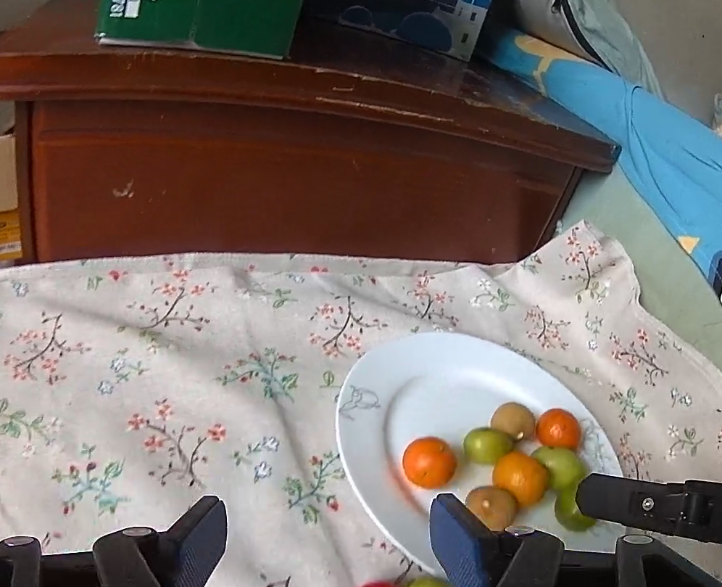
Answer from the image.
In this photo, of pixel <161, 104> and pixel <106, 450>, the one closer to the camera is pixel <106, 450>.
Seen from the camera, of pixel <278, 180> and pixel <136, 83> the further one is pixel <278, 180>.
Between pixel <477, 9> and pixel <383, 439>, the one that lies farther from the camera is pixel <477, 9>.
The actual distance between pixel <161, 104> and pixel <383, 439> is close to 24.0cm.
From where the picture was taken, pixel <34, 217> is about 31.6cm away.
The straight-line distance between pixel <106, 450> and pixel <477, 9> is 53.6cm.
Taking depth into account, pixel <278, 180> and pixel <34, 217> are 17.1cm apart.
